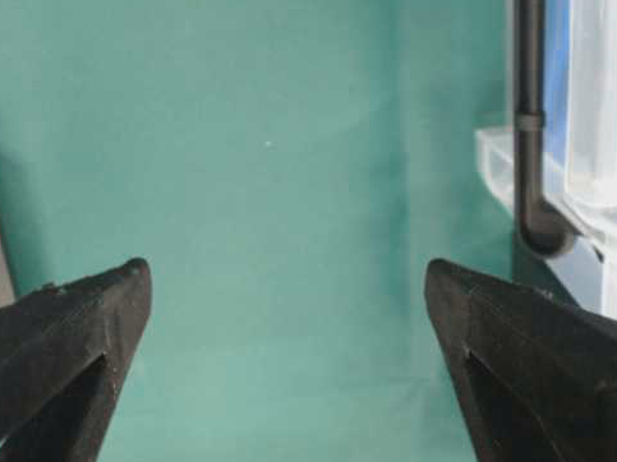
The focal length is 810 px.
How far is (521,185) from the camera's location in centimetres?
26.9

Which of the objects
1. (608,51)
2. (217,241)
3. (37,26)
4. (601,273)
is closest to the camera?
(608,51)

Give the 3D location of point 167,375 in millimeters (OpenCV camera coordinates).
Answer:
(-68, 70, 389)

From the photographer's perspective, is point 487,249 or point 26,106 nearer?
point 26,106

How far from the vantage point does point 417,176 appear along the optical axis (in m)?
0.360

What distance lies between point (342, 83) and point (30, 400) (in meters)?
0.253

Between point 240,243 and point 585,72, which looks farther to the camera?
point 240,243

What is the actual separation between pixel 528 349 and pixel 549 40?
179 millimetres

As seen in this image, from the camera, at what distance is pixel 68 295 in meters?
0.134

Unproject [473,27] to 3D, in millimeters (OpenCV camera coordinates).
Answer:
(67, -83, 337)

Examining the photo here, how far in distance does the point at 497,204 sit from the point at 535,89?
0.116m

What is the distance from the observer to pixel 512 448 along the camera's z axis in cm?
13.0

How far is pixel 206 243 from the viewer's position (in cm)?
36.4

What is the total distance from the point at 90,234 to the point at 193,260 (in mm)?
47

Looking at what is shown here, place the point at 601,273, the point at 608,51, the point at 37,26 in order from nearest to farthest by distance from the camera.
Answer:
the point at 608,51, the point at 601,273, the point at 37,26

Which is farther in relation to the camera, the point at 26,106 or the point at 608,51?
the point at 26,106

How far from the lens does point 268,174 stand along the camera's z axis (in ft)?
1.163

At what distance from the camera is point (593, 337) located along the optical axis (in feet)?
0.365

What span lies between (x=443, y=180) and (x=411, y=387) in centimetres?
10.8

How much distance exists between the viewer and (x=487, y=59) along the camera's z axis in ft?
1.122

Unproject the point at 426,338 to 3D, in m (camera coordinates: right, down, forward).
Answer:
(0.056, 0.052, 0.392)

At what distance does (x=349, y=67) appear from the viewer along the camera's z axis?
0.339 metres

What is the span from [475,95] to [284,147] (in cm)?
8.4
